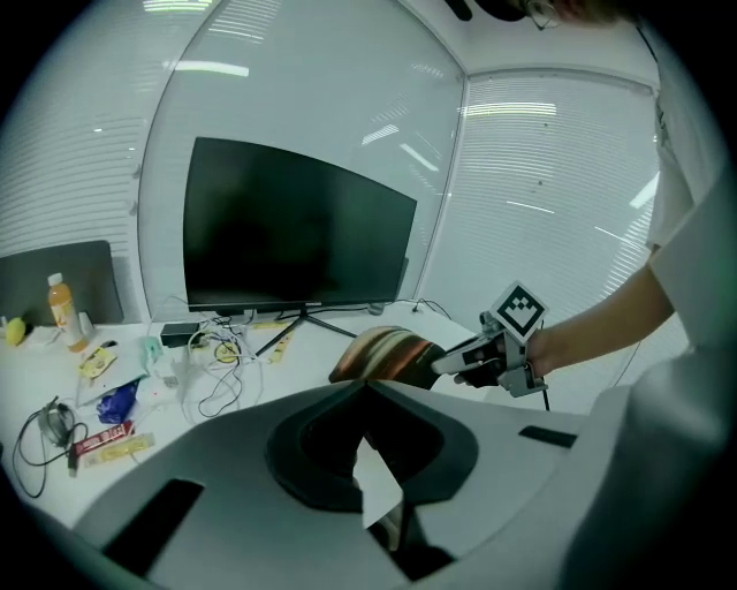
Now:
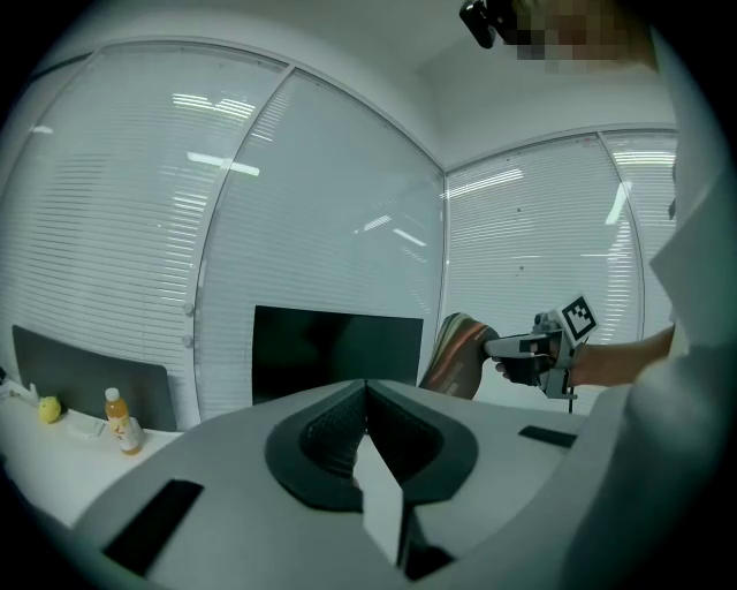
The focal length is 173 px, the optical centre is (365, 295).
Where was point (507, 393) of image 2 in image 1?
hidden
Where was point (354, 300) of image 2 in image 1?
hidden
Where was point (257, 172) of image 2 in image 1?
out of view
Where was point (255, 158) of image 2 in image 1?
out of view
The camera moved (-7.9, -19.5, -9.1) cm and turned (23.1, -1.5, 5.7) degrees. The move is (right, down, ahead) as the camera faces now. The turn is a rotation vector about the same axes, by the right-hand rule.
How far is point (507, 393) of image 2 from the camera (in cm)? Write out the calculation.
Same point in image 1: hidden, so can't triangulate
Estimated depth ≈ 71.3 cm
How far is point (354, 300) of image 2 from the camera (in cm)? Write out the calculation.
Same point in image 1: hidden, so can't triangulate
Estimated depth ≈ 71.7 cm
